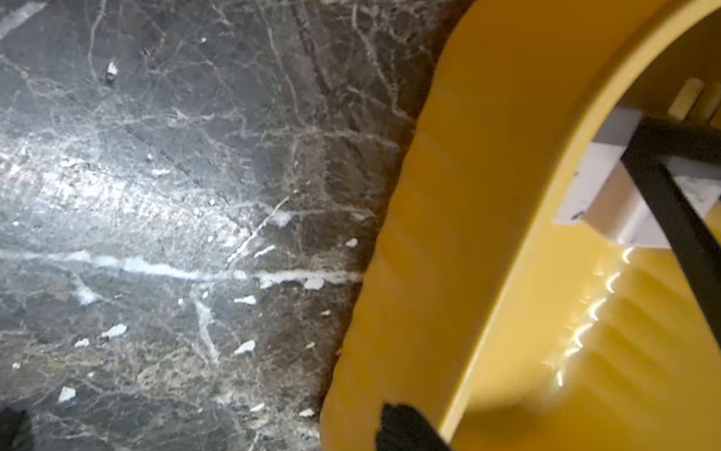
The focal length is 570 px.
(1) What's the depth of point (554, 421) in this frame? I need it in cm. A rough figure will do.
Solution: I'd estimate 34 cm.
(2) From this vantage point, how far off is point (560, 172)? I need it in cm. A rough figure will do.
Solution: It's roughly 15 cm from the lens.
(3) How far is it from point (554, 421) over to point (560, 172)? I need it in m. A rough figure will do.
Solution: Approximately 0.22 m.
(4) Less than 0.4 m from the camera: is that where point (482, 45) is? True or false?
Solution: True.
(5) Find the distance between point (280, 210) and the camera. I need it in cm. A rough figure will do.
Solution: About 20 cm from the camera.
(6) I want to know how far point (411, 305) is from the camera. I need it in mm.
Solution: That's 202 mm.
